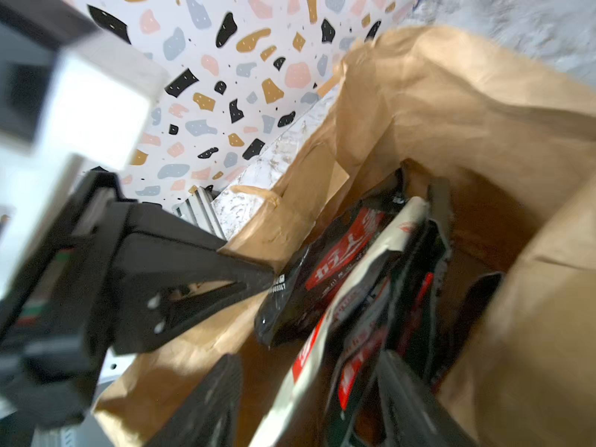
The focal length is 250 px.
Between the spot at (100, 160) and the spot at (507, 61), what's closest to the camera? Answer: The spot at (100, 160)
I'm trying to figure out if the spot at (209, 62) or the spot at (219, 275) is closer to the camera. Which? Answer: The spot at (219, 275)
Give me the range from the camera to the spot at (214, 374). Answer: 3.2 in
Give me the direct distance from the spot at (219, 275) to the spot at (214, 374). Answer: 2.1 in
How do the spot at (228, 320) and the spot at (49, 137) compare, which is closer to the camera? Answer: The spot at (49, 137)
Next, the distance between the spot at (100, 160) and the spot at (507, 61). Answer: 6.1 in
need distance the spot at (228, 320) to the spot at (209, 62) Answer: 16.5 in
